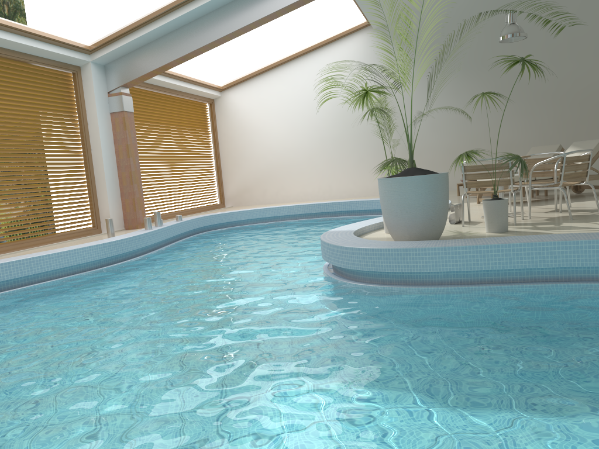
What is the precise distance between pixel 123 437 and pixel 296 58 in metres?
12.5

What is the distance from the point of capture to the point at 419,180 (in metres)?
4.61

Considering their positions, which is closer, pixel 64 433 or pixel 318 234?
pixel 64 433

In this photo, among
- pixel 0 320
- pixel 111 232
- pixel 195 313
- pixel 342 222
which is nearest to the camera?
pixel 195 313

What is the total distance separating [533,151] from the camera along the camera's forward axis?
1029 cm

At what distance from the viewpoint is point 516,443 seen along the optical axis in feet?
6.02

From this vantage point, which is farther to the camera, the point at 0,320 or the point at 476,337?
the point at 0,320

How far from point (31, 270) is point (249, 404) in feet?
15.5

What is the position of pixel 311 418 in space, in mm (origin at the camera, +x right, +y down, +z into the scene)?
(50, 810, 2160)

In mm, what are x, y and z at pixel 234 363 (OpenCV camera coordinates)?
(-364, 776, 2896)

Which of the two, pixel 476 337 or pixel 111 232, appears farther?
pixel 111 232

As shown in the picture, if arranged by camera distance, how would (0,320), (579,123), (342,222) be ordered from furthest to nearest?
1. (579,123)
2. (342,222)
3. (0,320)

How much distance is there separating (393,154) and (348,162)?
3.88ft

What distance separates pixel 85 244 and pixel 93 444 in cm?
532

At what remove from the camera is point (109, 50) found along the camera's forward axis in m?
9.04

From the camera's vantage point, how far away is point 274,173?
46.2ft

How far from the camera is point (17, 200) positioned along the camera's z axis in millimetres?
8077

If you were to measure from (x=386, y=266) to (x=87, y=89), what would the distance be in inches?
285

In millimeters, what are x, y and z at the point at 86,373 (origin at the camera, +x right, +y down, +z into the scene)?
(-1210, 848, 2945)

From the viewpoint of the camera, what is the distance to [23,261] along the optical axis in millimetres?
5976

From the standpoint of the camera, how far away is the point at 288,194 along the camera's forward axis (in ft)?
46.0

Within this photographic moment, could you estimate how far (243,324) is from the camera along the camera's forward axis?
3.64m

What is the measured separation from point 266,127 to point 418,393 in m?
12.2
